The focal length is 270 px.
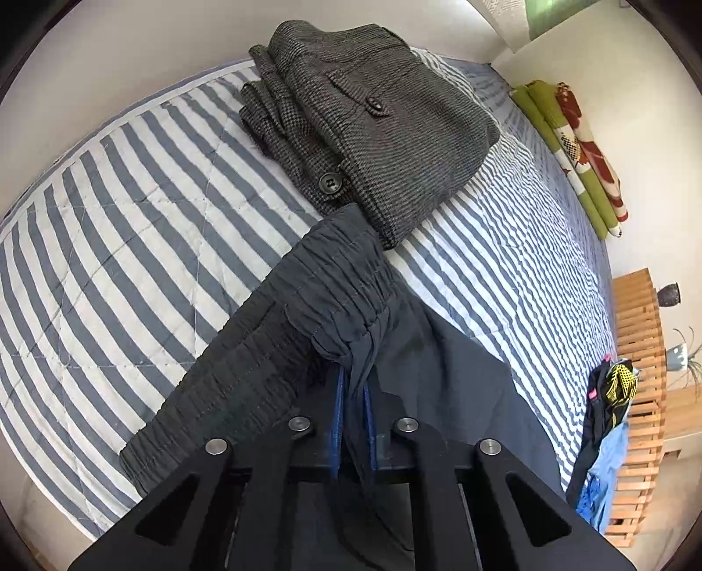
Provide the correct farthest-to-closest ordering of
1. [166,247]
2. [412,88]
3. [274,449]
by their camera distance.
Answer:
[412,88] > [166,247] > [274,449]

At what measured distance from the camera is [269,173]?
8.17 inches

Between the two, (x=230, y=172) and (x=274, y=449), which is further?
(x=230, y=172)

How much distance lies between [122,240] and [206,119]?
13.9 cm

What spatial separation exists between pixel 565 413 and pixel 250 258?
0.549m

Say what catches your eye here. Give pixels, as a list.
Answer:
- elastic waistband [316,289]

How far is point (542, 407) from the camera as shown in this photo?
311mm

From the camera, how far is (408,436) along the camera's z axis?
72 millimetres

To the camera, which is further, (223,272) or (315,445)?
(223,272)

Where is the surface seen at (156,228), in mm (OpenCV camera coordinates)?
(-143, -51, 157)

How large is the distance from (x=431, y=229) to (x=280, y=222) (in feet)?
0.517

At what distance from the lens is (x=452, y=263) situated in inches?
10.73

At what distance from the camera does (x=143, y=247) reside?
150mm

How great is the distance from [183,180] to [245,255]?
8.7cm

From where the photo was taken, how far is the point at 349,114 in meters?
0.180

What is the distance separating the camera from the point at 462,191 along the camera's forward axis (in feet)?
1.048

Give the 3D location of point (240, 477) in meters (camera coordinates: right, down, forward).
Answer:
(-0.031, 0.050, 0.059)

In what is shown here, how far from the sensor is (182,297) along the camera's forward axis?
158 mm
